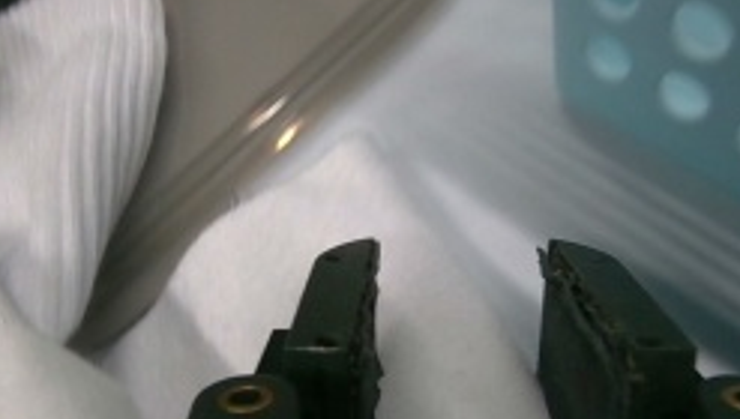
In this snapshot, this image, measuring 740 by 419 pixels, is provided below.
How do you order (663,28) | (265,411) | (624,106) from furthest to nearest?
(624,106), (663,28), (265,411)

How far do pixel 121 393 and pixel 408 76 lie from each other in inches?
3.54

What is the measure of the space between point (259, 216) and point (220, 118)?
42 millimetres

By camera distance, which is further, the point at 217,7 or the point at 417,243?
the point at 217,7

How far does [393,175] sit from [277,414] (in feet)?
0.27

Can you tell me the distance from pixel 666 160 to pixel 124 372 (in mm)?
112

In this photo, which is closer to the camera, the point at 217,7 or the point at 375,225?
the point at 375,225

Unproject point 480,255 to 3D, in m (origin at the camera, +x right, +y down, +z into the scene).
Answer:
(0.021, 0.009, 0.123)

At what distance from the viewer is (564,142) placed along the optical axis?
0.13 metres

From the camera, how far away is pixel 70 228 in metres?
0.13

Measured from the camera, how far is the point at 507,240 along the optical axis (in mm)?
124

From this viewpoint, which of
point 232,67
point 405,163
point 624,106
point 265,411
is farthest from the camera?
point 232,67

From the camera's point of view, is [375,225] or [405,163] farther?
[405,163]

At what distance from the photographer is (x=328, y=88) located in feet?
0.49

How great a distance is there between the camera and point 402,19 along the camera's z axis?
0.511ft

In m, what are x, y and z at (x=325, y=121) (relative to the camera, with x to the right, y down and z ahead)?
(-0.010, -0.019, 0.148)

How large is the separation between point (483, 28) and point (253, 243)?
0.08 meters

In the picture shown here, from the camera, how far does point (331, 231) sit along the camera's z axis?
0.12 m

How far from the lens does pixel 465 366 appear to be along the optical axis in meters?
0.10

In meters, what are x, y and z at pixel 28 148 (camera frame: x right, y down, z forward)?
(-0.074, -0.013, 0.146)

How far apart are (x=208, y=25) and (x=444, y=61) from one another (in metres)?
0.06

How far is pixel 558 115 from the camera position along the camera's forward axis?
135mm

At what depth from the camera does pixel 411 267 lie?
4.80 inches
